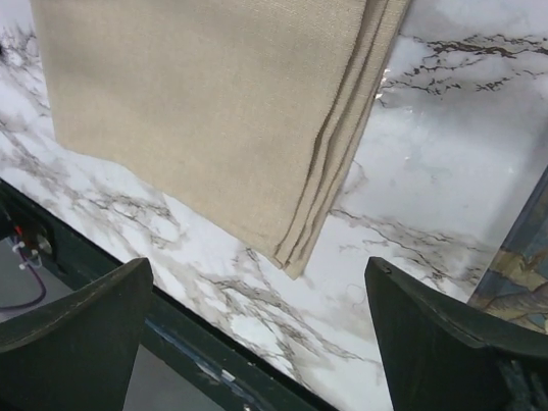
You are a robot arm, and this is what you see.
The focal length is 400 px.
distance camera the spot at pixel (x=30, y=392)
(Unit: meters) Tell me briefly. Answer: The spot at pixel (x=30, y=392) appears at a camera distance of 0.071 m.
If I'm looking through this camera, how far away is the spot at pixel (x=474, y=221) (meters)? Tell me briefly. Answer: In this image, the depth of the spot at pixel (x=474, y=221) is roughly 0.201 m.
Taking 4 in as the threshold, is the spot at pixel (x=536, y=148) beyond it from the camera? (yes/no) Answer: Yes.
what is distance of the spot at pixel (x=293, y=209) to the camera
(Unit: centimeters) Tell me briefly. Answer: In this image, the depth of the spot at pixel (x=293, y=209) is roughly 26.4 cm.
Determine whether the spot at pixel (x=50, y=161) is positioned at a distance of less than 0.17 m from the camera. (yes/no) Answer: No.
